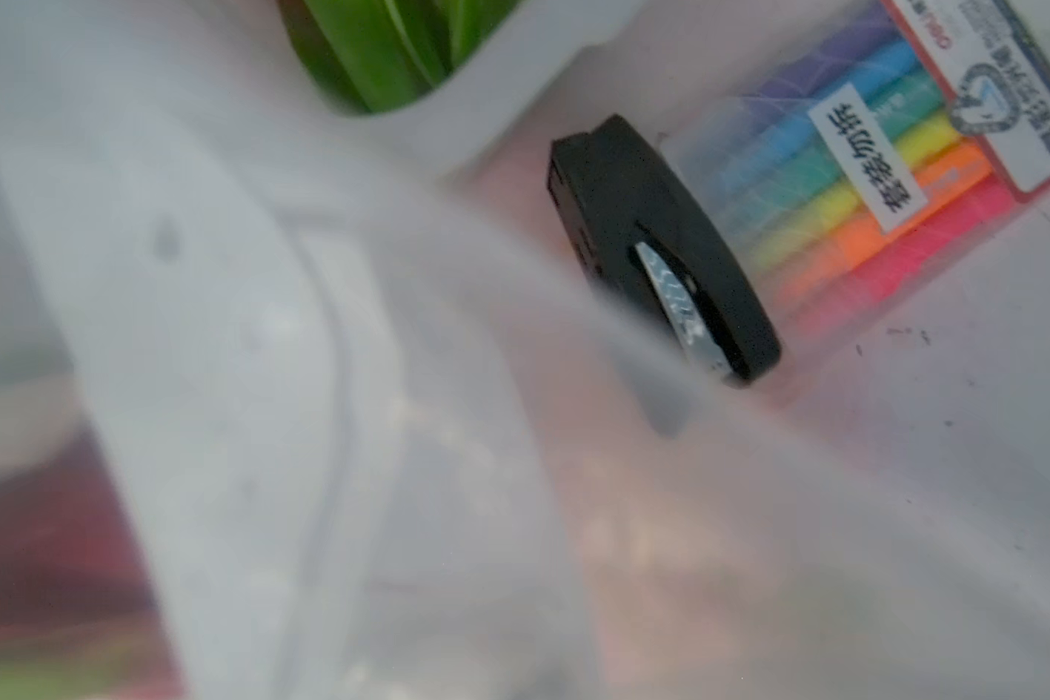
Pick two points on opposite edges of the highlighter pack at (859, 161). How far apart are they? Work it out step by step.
True span ≈ 18.4 cm
Opposite edges: (609, 289), (1049, 64)
Apparent span = √((1049 - 609)² + (289 - 64)²) = 494 px
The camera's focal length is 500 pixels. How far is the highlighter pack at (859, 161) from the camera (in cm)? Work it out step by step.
Distance = focal length · true span / apparent span = 500 · 18.4 / 494 = 18.6 cm
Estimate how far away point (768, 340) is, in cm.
17.2
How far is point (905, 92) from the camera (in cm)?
18.6
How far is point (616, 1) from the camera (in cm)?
10.2
